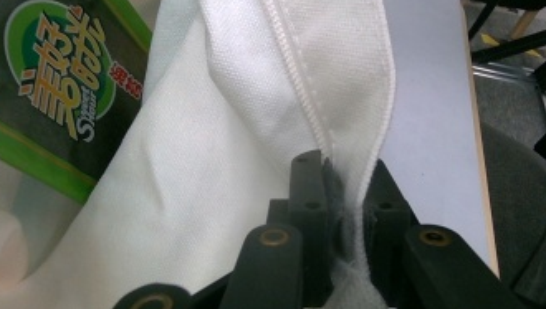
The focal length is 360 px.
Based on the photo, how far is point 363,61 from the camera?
0.109 meters

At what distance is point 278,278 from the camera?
0.203ft

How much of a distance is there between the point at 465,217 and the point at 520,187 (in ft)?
0.484

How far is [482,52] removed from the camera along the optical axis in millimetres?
1238

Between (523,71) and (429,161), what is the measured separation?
1.346 meters

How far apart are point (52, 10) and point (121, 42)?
0.033m

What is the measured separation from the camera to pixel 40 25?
0.175 metres

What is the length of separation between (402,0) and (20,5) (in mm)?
289

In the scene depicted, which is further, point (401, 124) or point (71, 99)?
point (401, 124)

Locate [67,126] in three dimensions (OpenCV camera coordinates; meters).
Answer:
(-0.094, -0.013, 0.171)

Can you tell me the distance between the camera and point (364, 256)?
0.269 feet

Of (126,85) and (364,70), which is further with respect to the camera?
(126,85)

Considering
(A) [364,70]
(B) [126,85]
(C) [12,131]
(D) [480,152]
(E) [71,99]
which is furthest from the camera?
(D) [480,152]

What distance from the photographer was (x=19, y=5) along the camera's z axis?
0.557 feet

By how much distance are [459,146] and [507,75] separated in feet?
4.113

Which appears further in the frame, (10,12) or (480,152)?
(480,152)

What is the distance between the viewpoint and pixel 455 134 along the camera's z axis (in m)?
0.262

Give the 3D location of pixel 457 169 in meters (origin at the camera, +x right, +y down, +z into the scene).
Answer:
(0.132, 0.011, 0.248)

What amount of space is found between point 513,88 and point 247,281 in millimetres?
1468

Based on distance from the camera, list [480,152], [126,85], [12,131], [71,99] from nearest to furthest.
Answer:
[12,131]
[71,99]
[126,85]
[480,152]

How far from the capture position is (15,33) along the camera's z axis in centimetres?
16.7

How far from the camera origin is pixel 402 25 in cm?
30.8

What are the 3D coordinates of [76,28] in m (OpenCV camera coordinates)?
(-0.098, -0.063, 0.187)
